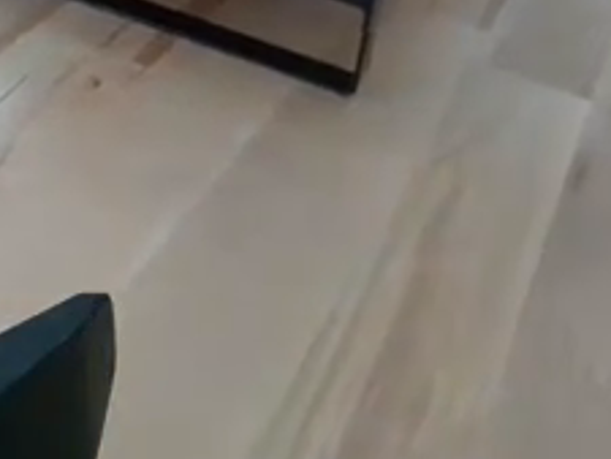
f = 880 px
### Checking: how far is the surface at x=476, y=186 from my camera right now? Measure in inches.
Around 10.3 in.

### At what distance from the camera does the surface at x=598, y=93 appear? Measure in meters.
Around 0.304 m.

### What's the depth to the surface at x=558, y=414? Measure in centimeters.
Around 20.7 cm.

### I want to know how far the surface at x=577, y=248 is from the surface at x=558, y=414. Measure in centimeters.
Around 5.8 cm.

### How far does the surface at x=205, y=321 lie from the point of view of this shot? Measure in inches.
Around 8.4 in.

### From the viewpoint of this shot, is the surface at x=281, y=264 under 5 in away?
No.

